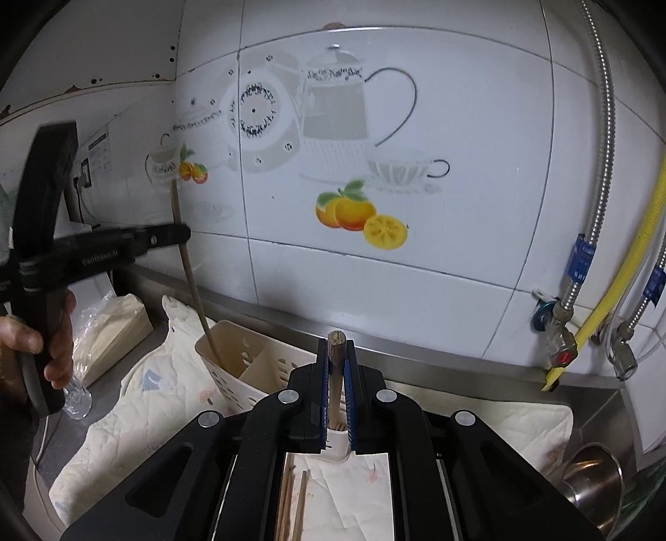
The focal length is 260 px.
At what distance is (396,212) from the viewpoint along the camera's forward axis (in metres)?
0.240

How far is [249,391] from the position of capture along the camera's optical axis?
0.750 feet

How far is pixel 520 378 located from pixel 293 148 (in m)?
0.392

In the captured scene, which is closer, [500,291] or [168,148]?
[500,291]

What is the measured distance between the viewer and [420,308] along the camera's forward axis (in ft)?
0.933

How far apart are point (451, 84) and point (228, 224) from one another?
1.021ft

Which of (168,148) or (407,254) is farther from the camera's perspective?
(168,148)

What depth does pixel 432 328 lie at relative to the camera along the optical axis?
292 millimetres

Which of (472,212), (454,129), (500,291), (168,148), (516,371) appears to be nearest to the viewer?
(454,129)

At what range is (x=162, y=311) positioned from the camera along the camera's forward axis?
1.566ft

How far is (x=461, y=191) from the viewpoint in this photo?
0.205 m

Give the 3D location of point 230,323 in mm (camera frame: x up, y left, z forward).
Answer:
(-49, 125, 296)

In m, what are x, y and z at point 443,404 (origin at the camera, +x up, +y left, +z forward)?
(-0.166, -0.152, 0.298)

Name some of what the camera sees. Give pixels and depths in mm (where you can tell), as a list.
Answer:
- chopstick (194,283)
- table (491,377): 266 mm
- cloth (137,400): 313 mm
- metal bowl (595,483)
- utensil holder (250,371): 278 mm

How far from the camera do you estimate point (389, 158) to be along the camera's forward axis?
215 millimetres

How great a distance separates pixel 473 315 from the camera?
26.3 cm

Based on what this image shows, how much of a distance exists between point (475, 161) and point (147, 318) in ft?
2.080

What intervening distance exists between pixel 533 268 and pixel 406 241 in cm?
14.6
